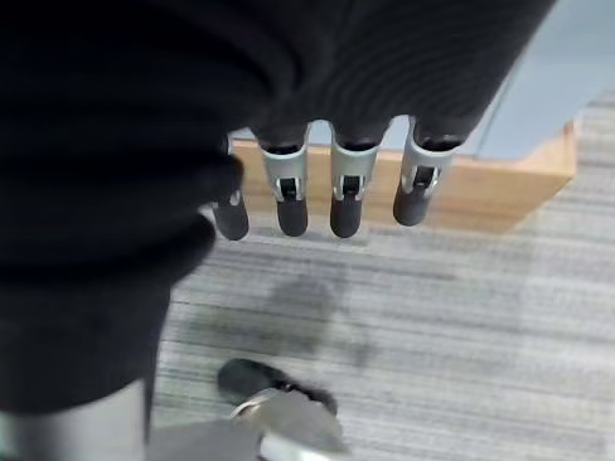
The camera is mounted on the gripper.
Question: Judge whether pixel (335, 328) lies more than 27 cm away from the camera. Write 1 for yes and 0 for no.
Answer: 1

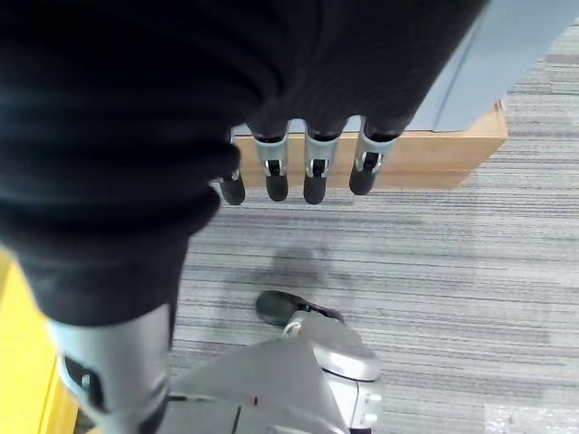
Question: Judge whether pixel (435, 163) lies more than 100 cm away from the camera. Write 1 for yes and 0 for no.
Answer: 0

